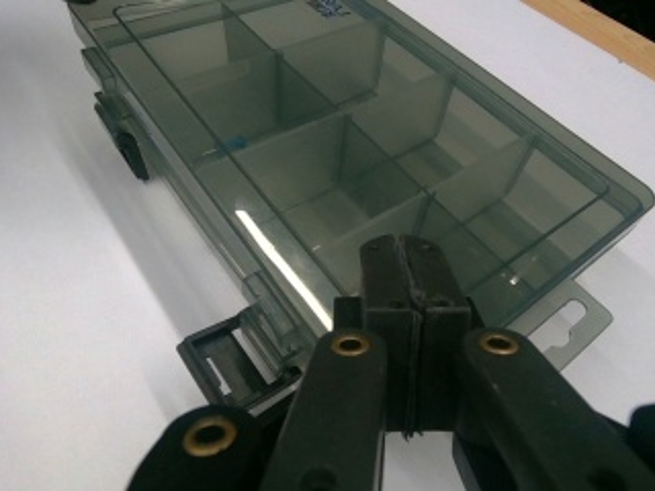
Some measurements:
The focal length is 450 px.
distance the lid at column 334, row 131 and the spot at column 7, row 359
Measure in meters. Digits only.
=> 0.138
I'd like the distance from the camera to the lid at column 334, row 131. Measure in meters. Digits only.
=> 0.174
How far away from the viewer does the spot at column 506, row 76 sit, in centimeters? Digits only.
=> 26.8
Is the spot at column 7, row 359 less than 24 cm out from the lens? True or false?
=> True.
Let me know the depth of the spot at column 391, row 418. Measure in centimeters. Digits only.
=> 8.2
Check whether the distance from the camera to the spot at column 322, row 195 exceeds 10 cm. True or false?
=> True.
